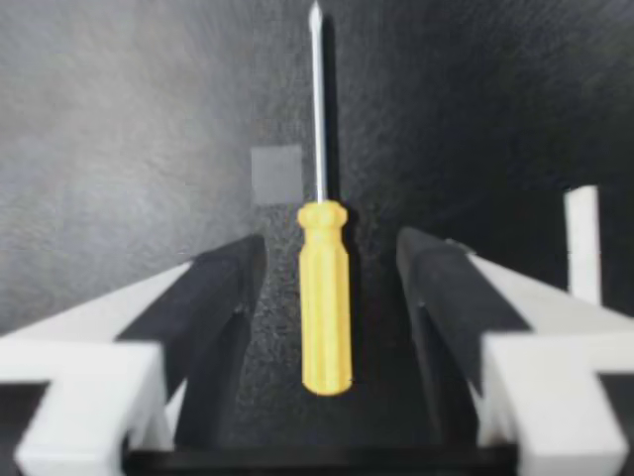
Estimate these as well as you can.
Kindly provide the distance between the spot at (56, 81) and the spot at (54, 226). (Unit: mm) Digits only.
56
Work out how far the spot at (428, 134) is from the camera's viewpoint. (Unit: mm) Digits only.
224
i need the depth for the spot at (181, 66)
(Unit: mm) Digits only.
234
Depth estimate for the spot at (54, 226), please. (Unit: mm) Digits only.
246
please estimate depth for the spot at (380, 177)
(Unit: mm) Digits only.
228
